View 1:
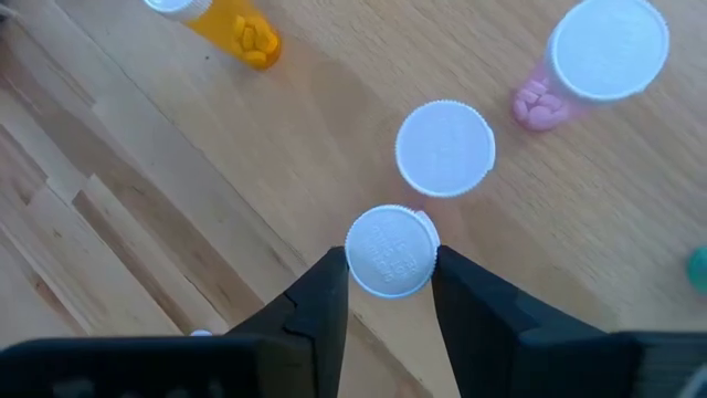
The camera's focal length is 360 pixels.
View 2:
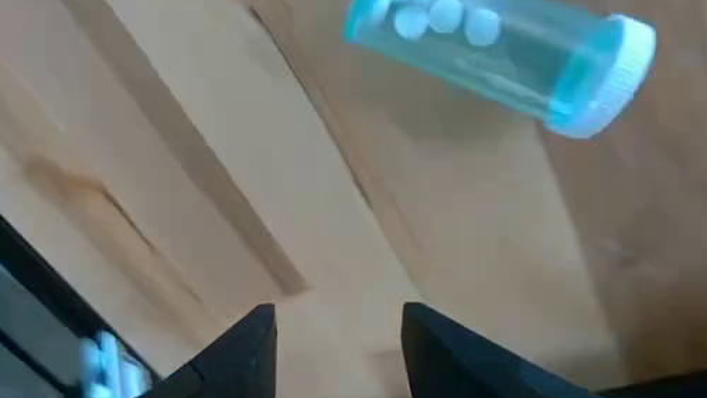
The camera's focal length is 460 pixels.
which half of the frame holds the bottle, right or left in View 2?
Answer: Right.
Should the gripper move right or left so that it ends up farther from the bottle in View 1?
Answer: Right.
